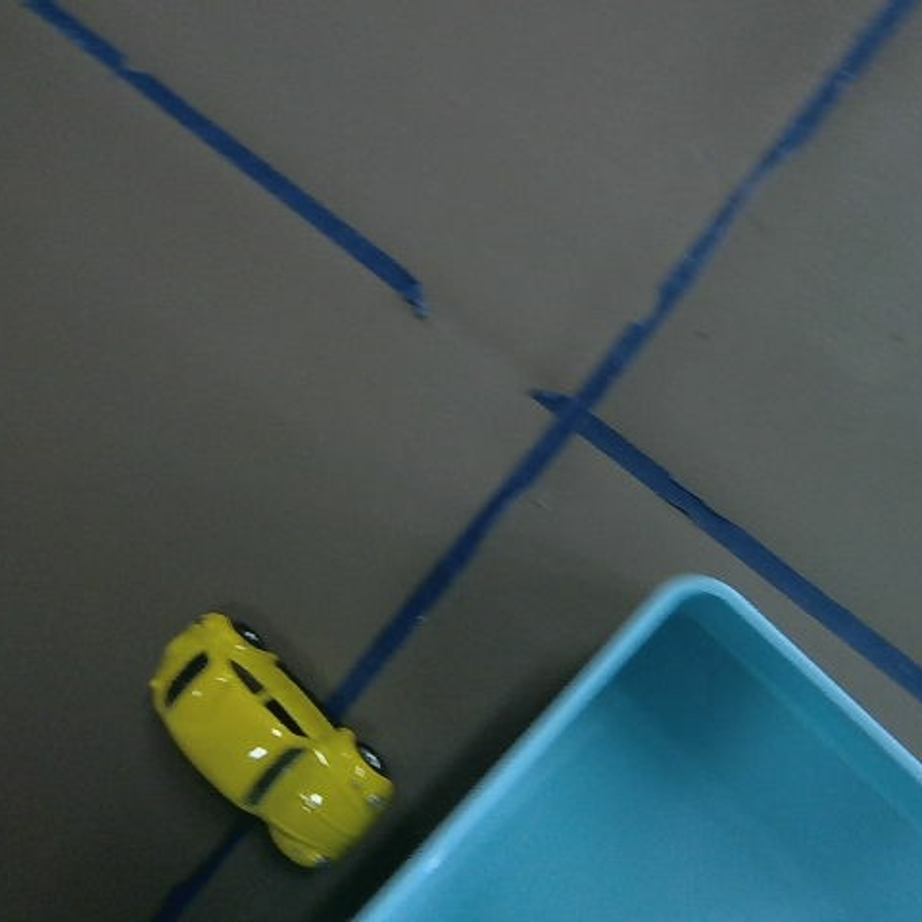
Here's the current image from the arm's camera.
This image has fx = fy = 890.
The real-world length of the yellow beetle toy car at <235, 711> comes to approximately 106 millimetres.
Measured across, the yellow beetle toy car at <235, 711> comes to 46 millimetres.
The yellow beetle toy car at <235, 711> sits 336 millimetres from the camera.
